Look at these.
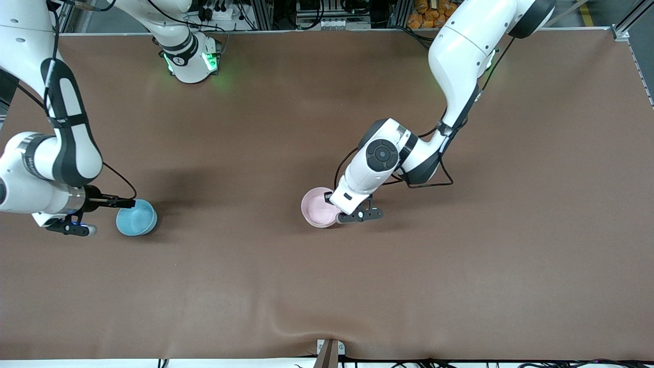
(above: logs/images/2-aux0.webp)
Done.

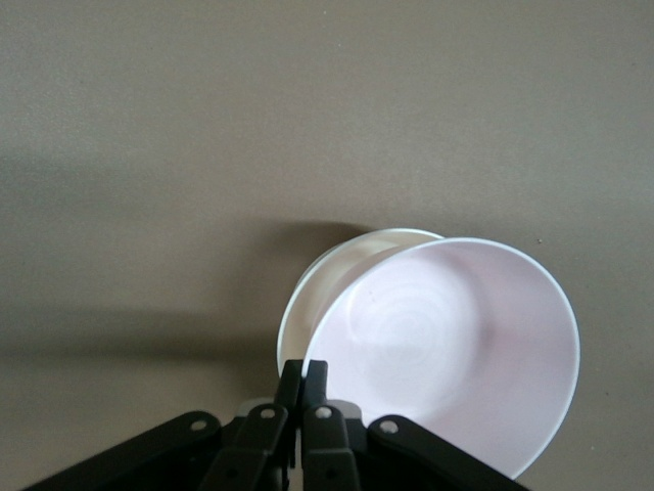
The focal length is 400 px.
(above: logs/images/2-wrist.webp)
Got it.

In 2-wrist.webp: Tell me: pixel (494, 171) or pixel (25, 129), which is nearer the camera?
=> Pixel (25, 129).
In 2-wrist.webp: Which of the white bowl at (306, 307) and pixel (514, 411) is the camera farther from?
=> The white bowl at (306, 307).
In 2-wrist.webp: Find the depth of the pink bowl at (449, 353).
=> 0.205 m.
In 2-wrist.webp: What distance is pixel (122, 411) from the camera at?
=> 0.214 m.
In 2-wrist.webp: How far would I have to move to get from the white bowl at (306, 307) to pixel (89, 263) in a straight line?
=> 0.113 m.
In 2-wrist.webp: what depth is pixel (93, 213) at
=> 0.194 m.
